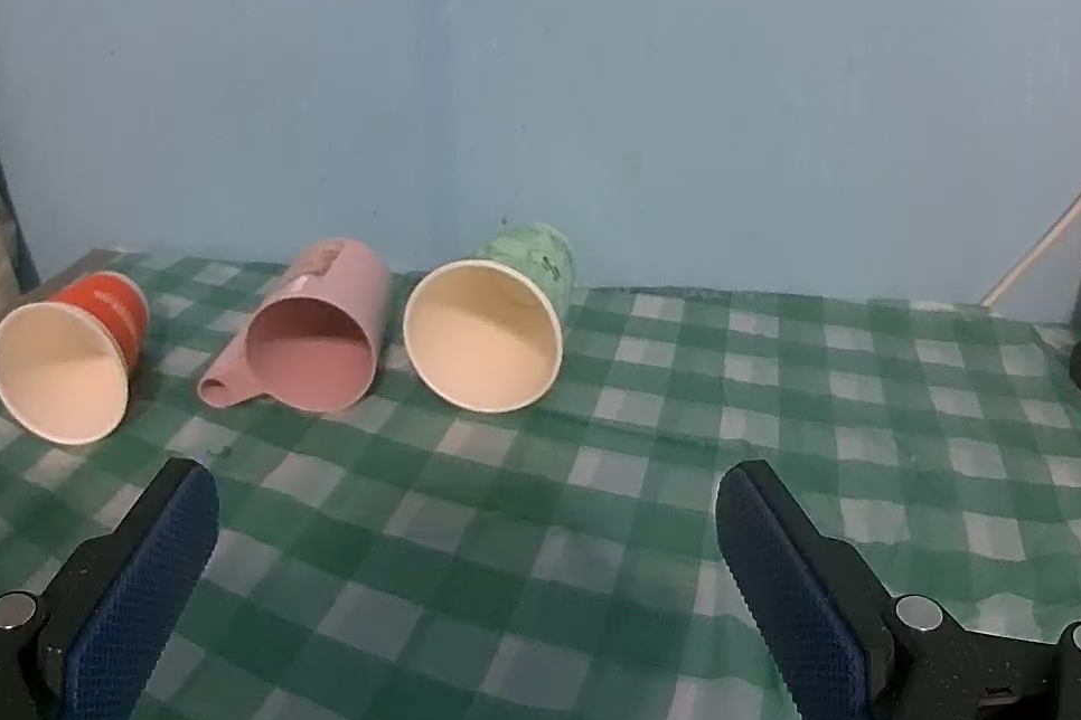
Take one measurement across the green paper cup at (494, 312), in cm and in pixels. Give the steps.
Actual size: about 8.4 cm
Edge pixels: (465, 259), (540, 396)
Size in pixels = sqrt((540 - 465)^2 + (396 - 259)^2) = 156 px
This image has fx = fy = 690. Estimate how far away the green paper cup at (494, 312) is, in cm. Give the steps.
Distance = focal length * actual size / size in pixels = 690 * 8.4 / 156 = 37.2 cm
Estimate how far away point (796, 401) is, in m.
0.365
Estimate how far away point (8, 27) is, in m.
0.540
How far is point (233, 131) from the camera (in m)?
0.525
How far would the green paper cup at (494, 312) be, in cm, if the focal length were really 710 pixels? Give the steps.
Distance = focal length * actual size / size in pixels = 710 * 8.4 / 156 = 38.2 cm
